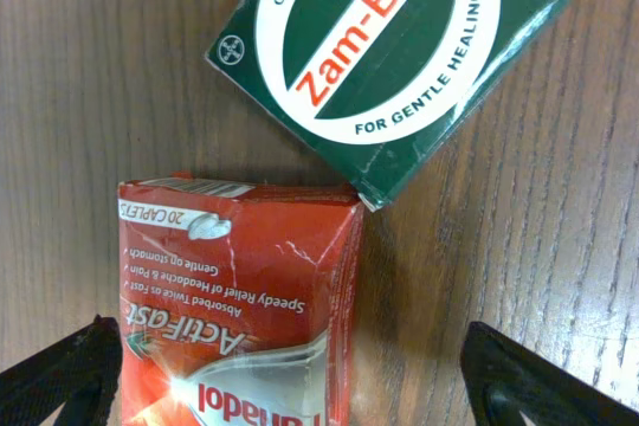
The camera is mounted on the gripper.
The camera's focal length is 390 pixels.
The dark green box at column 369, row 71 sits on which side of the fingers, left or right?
Should be right.
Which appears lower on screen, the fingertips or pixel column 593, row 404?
Pixel column 593, row 404 is lower in the camera image.
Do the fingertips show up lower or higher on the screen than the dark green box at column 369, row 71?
In the photo, the fingertips appear lower than the dark green box at column 369, row 71.
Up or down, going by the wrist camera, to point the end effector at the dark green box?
I'd say up.
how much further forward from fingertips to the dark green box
It's 2.3 cm.
